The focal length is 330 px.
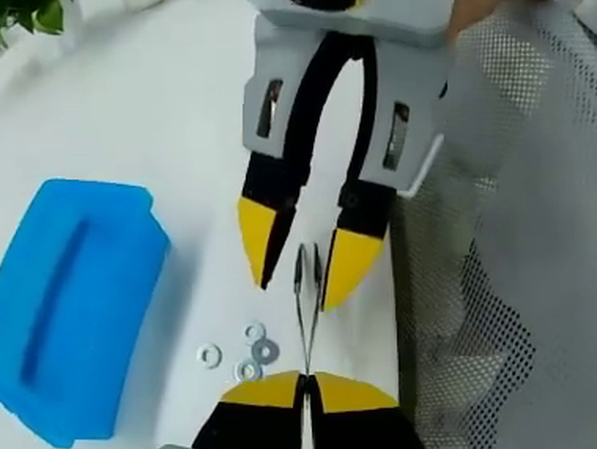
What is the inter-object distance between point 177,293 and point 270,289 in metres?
0.064

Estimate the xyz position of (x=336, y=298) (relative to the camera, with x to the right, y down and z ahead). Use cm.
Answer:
(1.8, 3.5, 15.5)

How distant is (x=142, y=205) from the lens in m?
0.187

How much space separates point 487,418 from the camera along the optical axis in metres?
0.140

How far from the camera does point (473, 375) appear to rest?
0.538ft

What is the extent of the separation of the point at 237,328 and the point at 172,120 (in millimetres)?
222

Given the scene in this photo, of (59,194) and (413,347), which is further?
(59,194)

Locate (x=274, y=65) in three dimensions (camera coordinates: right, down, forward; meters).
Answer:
(-0.011, -0.068, 0.132)

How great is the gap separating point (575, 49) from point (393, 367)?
8.50 inches

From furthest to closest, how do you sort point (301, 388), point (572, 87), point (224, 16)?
point (224, 16), point (572, 87), point (301, 388)

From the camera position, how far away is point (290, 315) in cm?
19.9

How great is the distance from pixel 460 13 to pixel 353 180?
3.66 inches

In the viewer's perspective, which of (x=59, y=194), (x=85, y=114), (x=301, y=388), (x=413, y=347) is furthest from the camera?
(x=85, y=114)

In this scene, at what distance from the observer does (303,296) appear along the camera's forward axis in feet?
0.669

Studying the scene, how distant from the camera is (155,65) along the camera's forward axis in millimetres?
381

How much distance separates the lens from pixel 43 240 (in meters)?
0.210

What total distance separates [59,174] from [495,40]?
421 mm

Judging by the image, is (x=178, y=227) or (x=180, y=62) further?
(x=180, y=62)

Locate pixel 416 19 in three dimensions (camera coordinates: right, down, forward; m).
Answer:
(0.036, -0.063, 0.084)

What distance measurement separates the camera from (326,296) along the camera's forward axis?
156 mm

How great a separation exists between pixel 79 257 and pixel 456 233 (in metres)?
0.289

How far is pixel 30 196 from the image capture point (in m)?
0.280

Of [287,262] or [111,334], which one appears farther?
[287,262]
